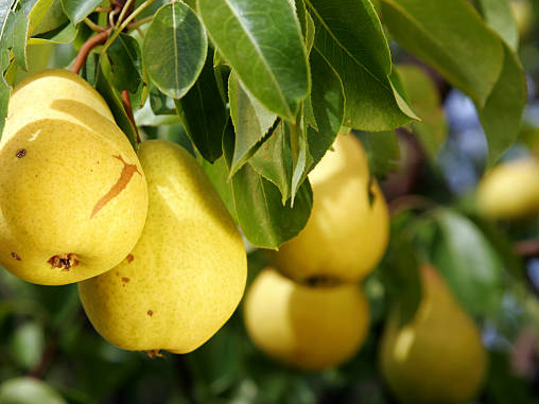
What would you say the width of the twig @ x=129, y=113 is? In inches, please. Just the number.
0.1
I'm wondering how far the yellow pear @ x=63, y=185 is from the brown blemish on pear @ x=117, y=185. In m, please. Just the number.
0.021
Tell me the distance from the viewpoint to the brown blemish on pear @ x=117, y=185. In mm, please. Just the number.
402
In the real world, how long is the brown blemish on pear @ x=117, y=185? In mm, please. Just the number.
26
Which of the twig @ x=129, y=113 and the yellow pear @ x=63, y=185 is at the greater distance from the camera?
twig
